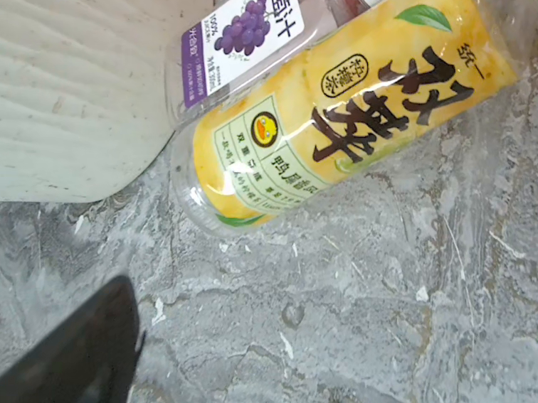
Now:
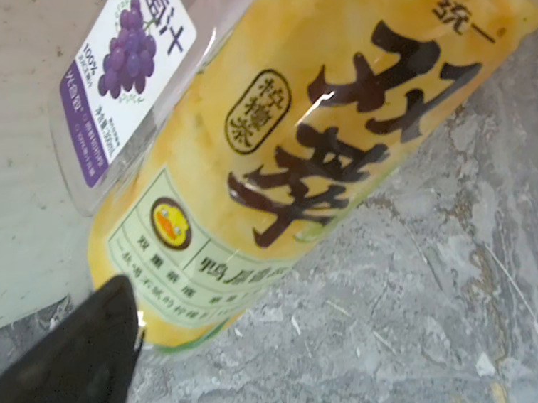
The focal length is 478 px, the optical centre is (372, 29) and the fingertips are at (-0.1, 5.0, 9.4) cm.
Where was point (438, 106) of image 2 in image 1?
[444, 107]
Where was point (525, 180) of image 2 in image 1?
[479, 181]
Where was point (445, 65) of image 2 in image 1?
[455, 82]
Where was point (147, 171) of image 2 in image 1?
[256, 96]
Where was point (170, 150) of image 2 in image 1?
[278, 85]
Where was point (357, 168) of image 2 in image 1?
[388, 128]
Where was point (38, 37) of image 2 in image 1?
out of view
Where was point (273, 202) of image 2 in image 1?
[334, 132]
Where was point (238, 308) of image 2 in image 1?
[276, 207]
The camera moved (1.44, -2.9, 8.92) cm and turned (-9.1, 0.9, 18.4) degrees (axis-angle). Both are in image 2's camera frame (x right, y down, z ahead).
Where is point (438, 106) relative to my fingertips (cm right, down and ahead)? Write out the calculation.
Match in image 1: (444, 107)
Lens distortion: small
Without the rotation = (444, 107) rotated by (9.1, -0.9, -18.4) degrees = (444, 6)
Shift in y = 6 − 106 = -100 px
Pixels from centre = 6 − 29 = -23 px
Depth = (focal length × move down − pixels from centre × move ahead) / shift = (478 × (-2.9) − (-23) × 8.92) / (-100) = (-1386.2 − (-205.16)) / (-100) = -1181.04 / (-100) = 11.8 cm
Right of the camera = (x − centre x) × depth / focal length = (438 − 372) × 11.8 / 478 = 1.6 cm
Down from the camera = (y − centre y) × depth / focal length = (106 − 29) × 11.8 / 478 = 1.9 cm
From the fingertips = (right, down, depth) − fingertips = (1.6, 1.9, 11.8) − (-0.1, 5.0, 9.4) = (1.7, -3.1, 2.4) cm
If I closed now, would that point be between the fingertips? no
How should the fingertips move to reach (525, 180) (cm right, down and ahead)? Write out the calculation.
Match in image 1: (479, 181)
Lens distortion: small
Without the rotation = (479, 181) rotated by (9.1, -0.9, -18.4) degrees = (497, 63)
Shift in y = 63 − 180 = -117 px
Pixels from centre = 63 − 29 = 34 px
Depth = (focal length × move down − pixels from centre × move ahead) / shift = (478 × (-2.9) − 34 × 8.92) / (-117) = (-1386.2 − 303.28) / (-117) = -1689.48 / (-117) = 14.4 cm
Right of the camera ≈ 4.7 cm
Down from the camera ≈ 4.3 cm
From the fingertips = (right, down, depth) − fingertips = (4.7, 4.3, 14.4) − (-0.1, 5.0, 9.4) = (4.8, -0.7, 5.0) cm
If I closed now, would that point be between the fingertips? no
